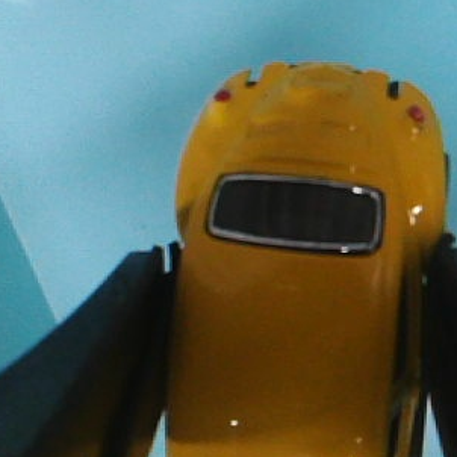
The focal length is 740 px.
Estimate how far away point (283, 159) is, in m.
0.11
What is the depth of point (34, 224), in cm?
27.2
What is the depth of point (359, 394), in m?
0.10
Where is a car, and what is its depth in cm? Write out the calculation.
Position in the image: (312, 188)
Endpoints: (176, 290), (420, 302)
Size in pixels = sqrt((420 - 176)^2 + (302 - 290)^2) = 244 px
True size: about 3.8 cm
Depth = focal length * true size / size in pixels = 740 * 3.8 / 244 = 11.5 cm
